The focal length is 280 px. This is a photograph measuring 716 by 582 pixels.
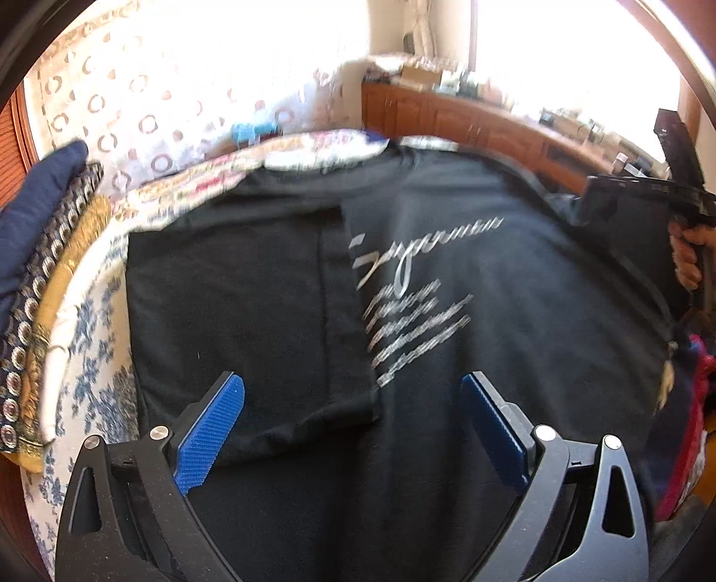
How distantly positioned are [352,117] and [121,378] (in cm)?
218.8

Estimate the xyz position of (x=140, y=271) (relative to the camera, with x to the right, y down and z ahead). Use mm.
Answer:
(-168, -23, 171)

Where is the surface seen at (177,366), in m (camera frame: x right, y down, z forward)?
(-0.097, 0.037, 0.129)

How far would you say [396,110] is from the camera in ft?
4.90

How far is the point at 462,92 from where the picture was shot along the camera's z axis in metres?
1.22

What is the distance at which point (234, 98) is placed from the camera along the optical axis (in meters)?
1.31

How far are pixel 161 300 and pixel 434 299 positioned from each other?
7.11 inches

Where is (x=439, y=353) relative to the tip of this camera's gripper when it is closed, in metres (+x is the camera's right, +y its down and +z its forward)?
(0.046, -0.007, 0.009)

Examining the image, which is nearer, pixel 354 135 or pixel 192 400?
pixel 192 400

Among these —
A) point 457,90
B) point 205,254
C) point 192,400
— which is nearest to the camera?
point 192,400

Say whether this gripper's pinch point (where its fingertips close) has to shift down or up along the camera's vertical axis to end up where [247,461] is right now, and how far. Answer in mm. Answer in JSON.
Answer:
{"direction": "down", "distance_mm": 38}

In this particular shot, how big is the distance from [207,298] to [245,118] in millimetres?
1857

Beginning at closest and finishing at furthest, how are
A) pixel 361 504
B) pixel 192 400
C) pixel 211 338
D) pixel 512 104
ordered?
pixel 361 504 < pixel 192 400 < pixel 211 338 < pixel 512 104

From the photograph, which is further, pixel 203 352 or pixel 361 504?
pixel 203 352

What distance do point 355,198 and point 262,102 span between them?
5.875ft

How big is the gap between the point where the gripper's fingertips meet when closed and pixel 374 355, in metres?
0.01

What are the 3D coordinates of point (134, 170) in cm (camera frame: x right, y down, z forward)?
(-142.8, -85.0, 123.8)

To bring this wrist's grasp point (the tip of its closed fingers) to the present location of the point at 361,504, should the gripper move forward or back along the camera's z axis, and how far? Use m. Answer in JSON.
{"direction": "back", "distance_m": 0.038}

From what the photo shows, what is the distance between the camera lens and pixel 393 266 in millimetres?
175

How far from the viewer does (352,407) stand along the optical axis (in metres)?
0.11

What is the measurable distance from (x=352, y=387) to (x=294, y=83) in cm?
200.0

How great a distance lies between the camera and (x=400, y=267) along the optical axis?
17.6cm

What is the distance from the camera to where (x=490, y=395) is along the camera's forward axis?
0.278 ft

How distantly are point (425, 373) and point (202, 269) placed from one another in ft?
0.54

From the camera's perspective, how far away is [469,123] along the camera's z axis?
1112 millimetres

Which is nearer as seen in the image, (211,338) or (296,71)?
(211,338)

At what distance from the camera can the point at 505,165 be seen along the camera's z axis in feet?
0.99
